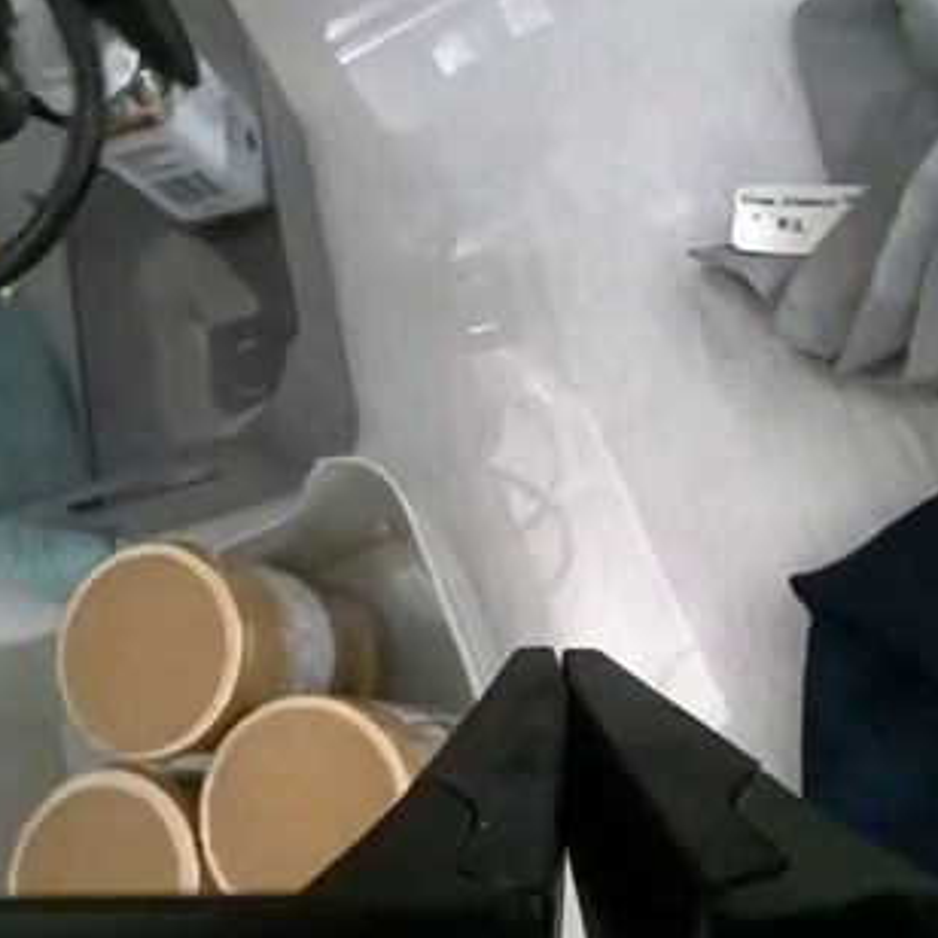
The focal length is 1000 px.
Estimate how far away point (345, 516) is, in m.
0.333
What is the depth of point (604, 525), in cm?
35.6
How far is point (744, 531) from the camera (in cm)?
34.2
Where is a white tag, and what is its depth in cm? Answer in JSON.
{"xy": [784, 214], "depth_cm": 34.8}
